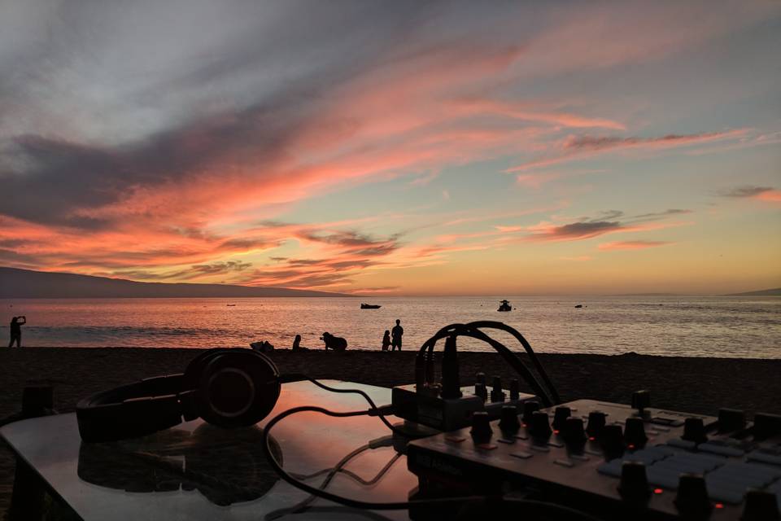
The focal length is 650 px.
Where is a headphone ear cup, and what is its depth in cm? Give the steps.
Position in the image: (237, 387)
Opposite edges: (198, 406), (277, 369)
Size in pixels = √((277 - 198)² + (406 - 369)²) = 87 px
Real size ≈ 8.0 cm
Distance = focal length × real size / size in pixels = 650 × 8.0 / 87 = 59.8 cm
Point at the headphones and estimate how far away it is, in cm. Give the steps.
Position in the image: (185, 396)
Opposite edges: (79, 421), (279, 377)
Size in pixels = √((279 - 79)² + (421 - 377)²) = 205 px
Real size ≈ 18.5 cm
Distance = focal length × real size / size in pixels = 650 × 18.5 / 205 = 58.7 cm
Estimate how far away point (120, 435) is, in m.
0.547
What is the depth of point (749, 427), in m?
0.419
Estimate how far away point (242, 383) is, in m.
0.592
